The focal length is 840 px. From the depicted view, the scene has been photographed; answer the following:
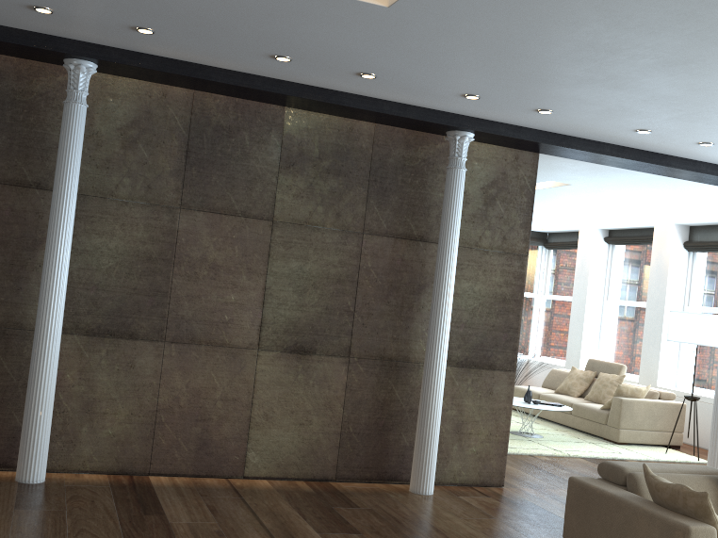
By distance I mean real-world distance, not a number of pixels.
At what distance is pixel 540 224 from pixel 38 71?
989 centimetres

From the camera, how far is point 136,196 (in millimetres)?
6109

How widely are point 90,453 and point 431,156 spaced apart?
353 cm

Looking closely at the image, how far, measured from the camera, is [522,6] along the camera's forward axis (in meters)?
4.06

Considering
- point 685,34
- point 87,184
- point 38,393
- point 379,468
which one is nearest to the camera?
point 685,34

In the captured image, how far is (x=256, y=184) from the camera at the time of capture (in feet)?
21.1

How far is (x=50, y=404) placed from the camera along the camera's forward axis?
5662 mm

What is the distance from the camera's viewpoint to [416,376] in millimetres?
6915

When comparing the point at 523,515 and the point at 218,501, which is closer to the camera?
the point at 218,501

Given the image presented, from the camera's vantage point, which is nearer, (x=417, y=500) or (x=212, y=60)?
(x=212, y=60)

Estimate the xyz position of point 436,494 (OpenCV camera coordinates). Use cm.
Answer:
(62, 179, 668)

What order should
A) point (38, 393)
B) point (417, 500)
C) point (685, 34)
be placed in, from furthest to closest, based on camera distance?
1. point (417, 500)
2. point (38, 393)
3. point (685, 34)

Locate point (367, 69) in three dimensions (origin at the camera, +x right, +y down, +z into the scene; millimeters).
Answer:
(58, -1316, 5505)

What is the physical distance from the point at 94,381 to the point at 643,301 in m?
9.37

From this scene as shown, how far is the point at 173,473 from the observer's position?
20.4ft

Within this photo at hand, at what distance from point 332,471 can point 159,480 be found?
1374 mm

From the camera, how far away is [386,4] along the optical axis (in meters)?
4.28

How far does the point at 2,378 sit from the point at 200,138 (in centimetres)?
224

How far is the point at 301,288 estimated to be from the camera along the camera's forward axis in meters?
6.56

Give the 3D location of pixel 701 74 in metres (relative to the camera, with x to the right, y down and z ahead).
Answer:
(1.97, -1.12, 4.87)

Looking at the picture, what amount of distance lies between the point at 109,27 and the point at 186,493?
3157mm

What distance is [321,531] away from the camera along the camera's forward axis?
17.3 ft

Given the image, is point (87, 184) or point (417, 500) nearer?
point (87, 184)
